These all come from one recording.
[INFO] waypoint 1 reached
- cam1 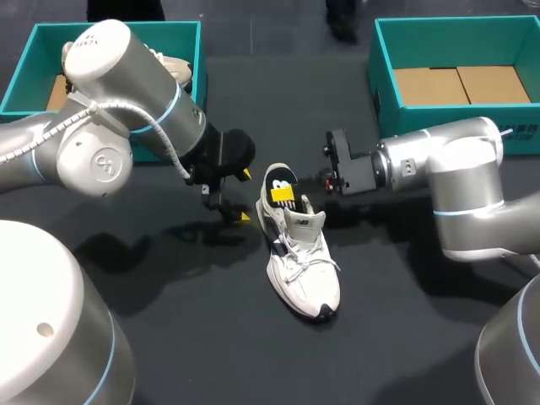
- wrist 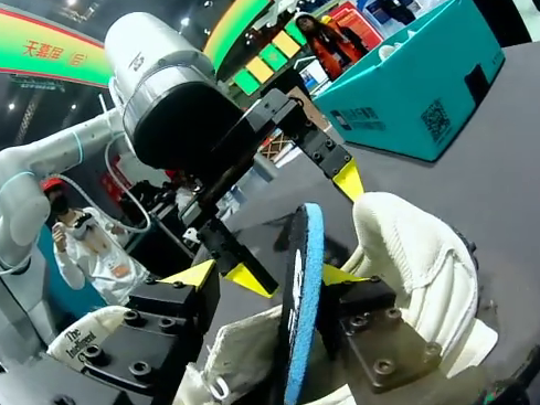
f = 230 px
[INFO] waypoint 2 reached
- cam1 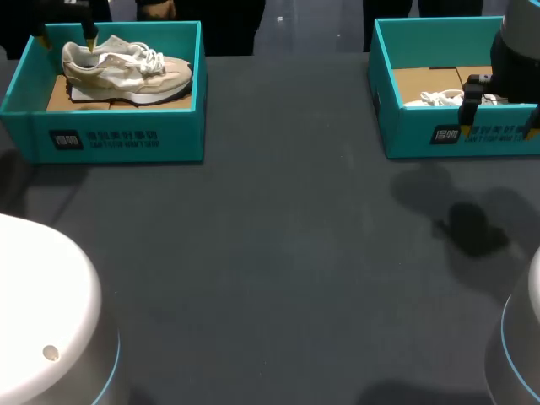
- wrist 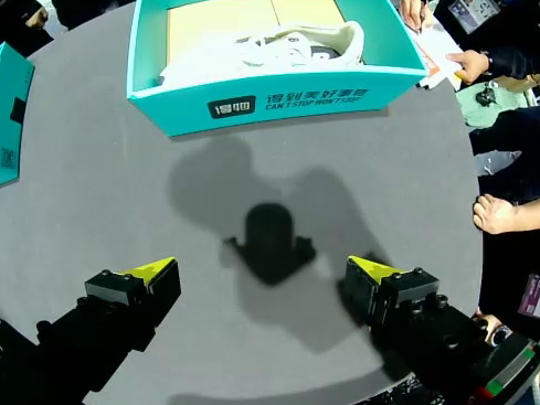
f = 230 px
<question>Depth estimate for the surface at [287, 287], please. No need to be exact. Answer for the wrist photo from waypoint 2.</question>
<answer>That's 34 cm.</answer>
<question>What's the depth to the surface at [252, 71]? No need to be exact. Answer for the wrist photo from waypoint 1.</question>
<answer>632 cm.</answer>
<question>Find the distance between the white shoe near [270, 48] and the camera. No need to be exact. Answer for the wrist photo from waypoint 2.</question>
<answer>It's roughly 24 cm from the lens.</answer>
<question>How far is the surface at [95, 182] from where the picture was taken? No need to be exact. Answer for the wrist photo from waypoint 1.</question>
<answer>The surface at [95, 182] sits about 438 cm away.</answer>
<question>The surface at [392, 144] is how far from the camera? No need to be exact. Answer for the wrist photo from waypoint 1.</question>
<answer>Estimated at 33 cm.</answer>
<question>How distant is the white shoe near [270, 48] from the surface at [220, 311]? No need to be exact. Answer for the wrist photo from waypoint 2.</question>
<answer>roughly 38 cm</answer>
